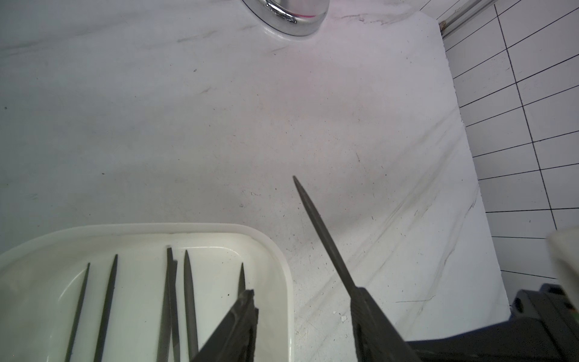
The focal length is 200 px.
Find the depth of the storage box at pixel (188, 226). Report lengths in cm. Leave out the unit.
18.5

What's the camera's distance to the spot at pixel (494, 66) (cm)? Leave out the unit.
48.0

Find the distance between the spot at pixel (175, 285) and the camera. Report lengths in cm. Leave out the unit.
17.2

